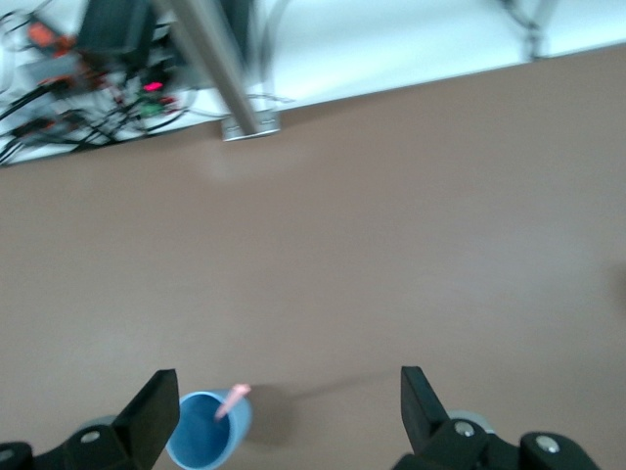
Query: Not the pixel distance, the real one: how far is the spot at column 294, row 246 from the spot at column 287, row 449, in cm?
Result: 26.7
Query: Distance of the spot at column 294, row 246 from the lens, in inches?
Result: 21.5
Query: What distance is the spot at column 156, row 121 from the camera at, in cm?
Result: 62.8
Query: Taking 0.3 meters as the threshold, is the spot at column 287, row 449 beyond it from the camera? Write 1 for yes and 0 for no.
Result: 1
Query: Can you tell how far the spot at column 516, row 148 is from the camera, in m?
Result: 0.539
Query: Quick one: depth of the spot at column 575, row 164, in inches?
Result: 20.6
